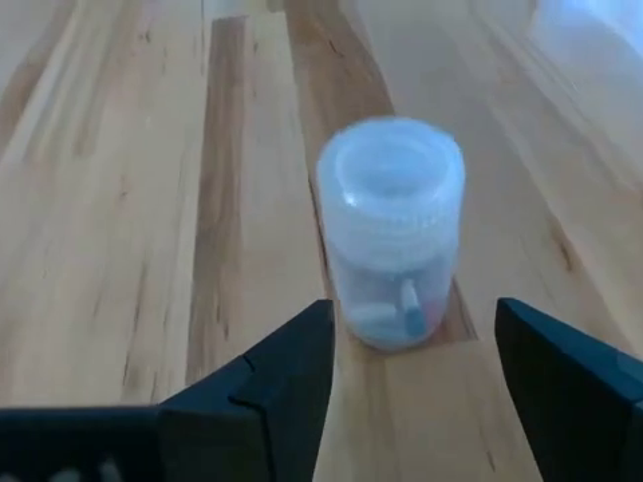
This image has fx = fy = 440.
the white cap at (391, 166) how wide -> 3.0 centimeters.
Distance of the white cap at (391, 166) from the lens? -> 9.4 centimeters.
